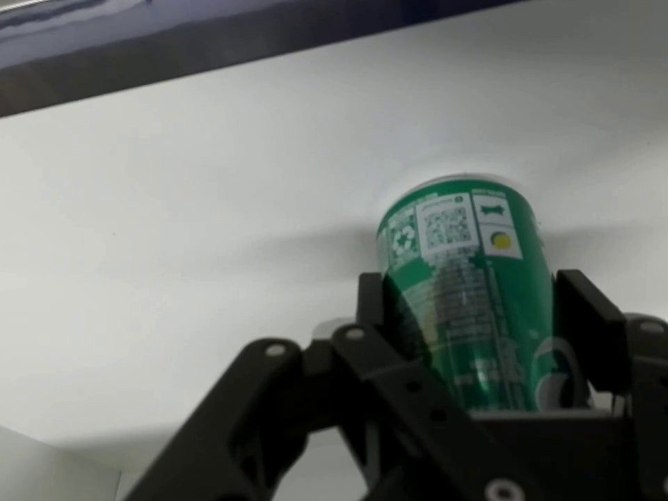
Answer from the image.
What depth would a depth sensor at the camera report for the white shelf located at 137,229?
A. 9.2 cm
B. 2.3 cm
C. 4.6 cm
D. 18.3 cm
D
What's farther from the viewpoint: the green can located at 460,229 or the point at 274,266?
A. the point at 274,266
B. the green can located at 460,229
A
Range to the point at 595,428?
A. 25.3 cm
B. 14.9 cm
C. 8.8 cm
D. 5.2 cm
C
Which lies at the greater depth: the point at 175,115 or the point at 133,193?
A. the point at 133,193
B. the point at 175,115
A
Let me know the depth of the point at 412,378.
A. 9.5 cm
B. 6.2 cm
A
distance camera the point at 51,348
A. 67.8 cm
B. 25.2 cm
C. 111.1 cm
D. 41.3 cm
B
